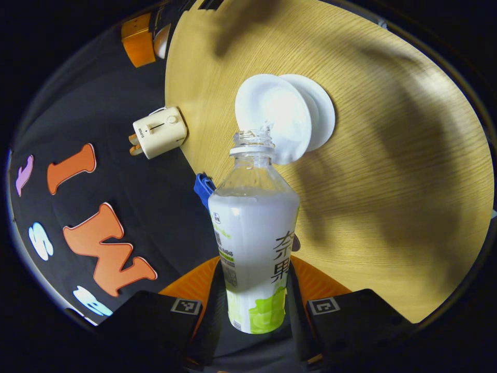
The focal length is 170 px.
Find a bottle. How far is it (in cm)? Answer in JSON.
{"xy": [254, 200], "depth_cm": 8.5}
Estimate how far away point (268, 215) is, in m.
0.086
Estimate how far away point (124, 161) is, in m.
0.527
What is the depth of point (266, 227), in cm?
8.7
